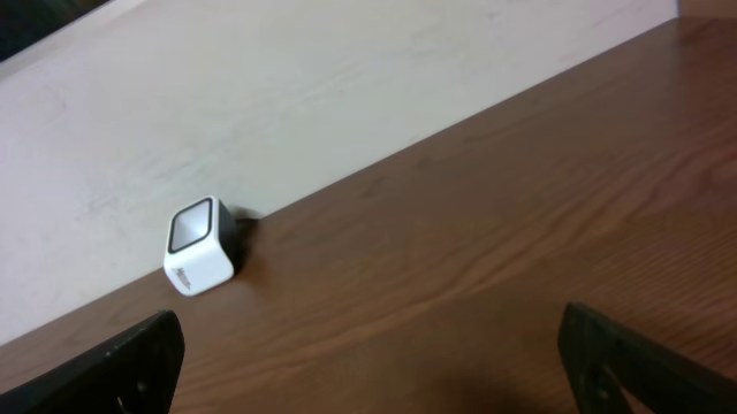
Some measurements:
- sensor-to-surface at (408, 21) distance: 0.51 m
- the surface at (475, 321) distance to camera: 0.29 m
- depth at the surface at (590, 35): 0.54 m
